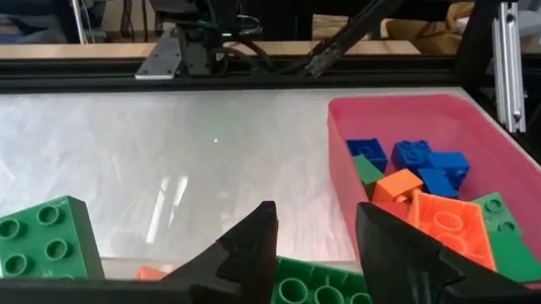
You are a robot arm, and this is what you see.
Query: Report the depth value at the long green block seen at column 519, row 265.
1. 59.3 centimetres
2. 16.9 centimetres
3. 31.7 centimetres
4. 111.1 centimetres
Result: 2
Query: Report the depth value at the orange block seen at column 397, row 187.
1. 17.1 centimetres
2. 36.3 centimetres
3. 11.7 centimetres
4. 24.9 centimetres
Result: 4
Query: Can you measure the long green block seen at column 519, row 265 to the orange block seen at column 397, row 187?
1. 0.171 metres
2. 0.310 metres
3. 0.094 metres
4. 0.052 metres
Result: 3
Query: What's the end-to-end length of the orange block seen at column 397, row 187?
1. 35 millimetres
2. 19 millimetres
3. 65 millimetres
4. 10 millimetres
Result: 1
